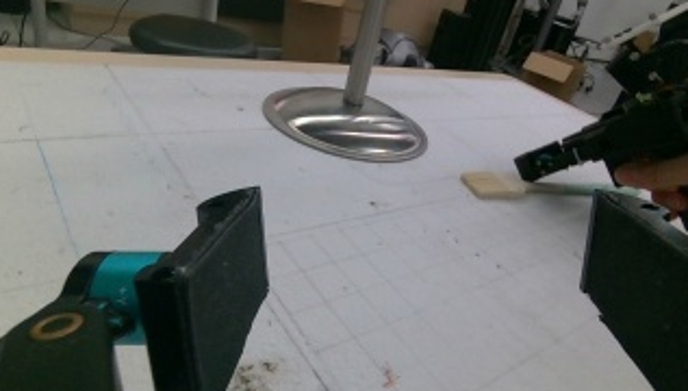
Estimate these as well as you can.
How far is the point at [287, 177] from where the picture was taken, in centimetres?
32.2 centimetres
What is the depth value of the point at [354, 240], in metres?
0.276 metres
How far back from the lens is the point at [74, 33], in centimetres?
188.5 centimetres
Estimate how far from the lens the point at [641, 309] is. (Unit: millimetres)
79 millimetres
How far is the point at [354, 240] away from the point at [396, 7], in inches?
124.1 inches
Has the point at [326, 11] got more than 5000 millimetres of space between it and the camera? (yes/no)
no
